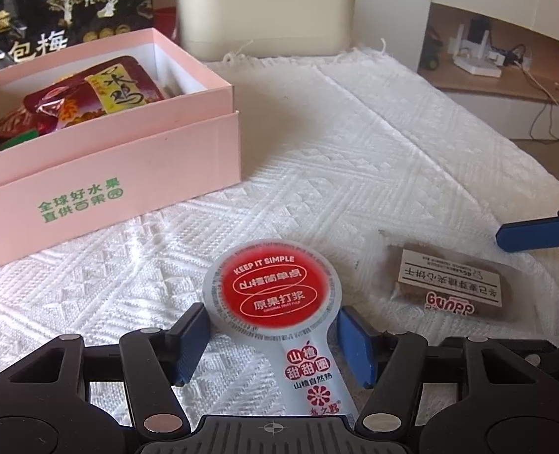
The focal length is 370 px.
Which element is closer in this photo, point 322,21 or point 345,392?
point 345,392

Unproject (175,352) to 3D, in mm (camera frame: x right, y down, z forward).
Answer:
(-29, 35, 98)

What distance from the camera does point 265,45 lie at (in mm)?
430

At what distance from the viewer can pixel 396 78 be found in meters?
0.426

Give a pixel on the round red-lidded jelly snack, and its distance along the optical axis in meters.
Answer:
(273, 290), 0.153 meters

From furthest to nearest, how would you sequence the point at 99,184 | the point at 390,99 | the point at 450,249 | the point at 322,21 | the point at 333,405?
1. the point at 322,21
2. the point at 390,99
3. the point at 450,249
4. the point at 99,184
5. the point at 333,405

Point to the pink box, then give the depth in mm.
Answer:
(82, 176), 176 mm

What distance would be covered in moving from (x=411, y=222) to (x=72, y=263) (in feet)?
0.666

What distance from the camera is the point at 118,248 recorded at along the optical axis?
0.641ft

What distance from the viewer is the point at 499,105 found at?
1.345m

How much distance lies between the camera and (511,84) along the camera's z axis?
140.2 centimetres

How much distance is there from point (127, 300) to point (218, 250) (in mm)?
56

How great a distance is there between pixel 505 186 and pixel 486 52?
168.2 cm

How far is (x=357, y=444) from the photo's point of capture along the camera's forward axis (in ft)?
0.183

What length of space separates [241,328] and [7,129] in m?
0.248

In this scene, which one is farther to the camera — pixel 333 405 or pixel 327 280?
pixel 327 280

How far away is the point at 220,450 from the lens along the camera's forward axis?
0.178ft

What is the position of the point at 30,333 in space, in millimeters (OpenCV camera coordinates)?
(-123, 53, 149)

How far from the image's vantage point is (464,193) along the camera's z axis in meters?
0.250
